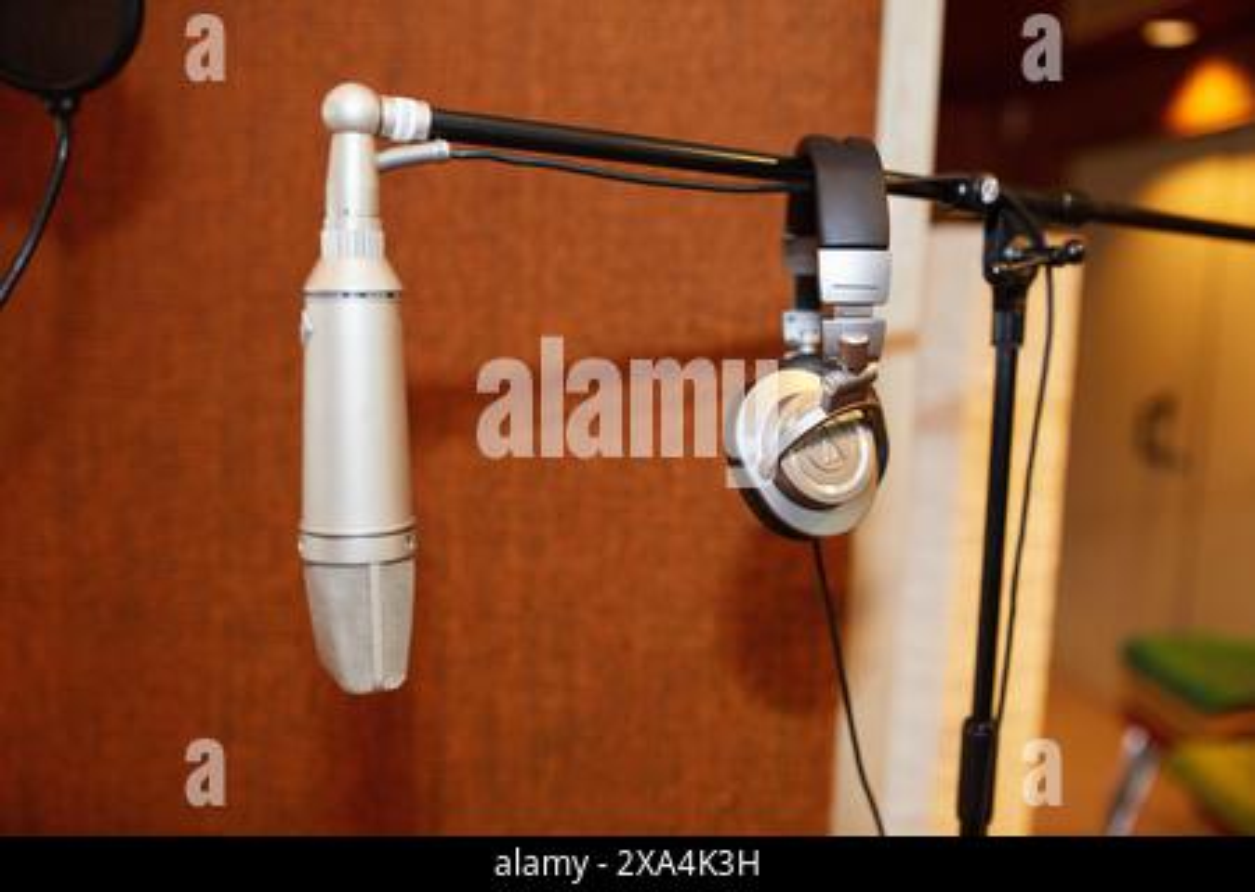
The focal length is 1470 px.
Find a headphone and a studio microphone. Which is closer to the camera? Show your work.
Headphone: at (824, 355), depth ≈ 79.7 cm
Studio microphone: at (355, 419), depth ≈ 69.1 cm
Depths: 69.1 < 79.7
Answer: studio microphone
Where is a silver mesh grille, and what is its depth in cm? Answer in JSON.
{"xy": [361, 623], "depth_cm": 70.9}
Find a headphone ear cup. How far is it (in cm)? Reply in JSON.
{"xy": [812, 472], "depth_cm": 78.7}
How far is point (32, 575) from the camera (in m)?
1.136
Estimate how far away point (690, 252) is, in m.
1.131
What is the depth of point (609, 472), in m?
1.158
